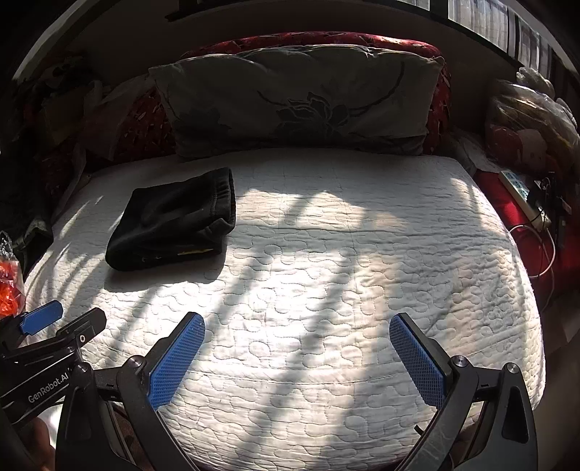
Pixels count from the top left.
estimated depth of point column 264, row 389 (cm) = 19.0
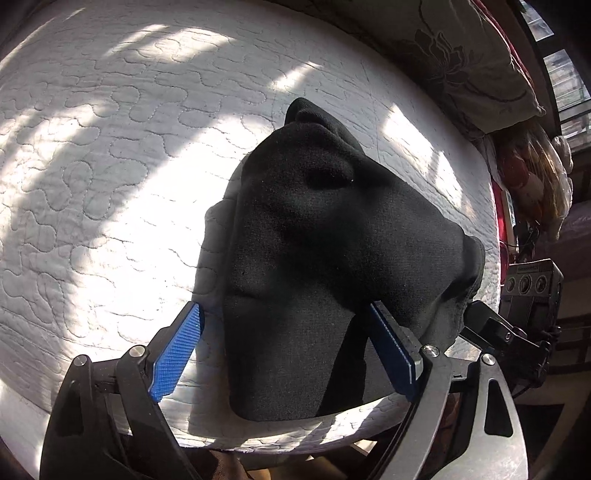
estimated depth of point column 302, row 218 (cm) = 9.5
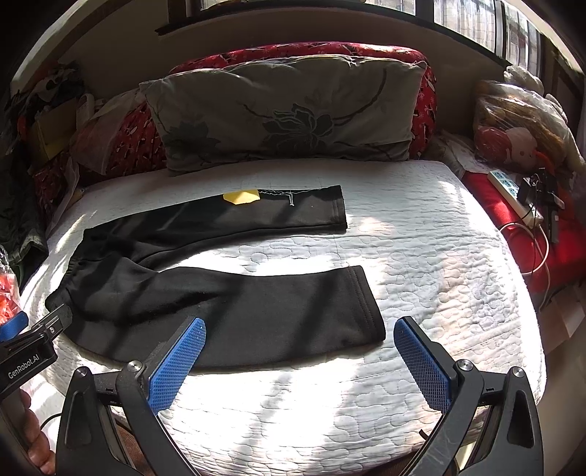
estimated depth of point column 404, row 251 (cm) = 30.1
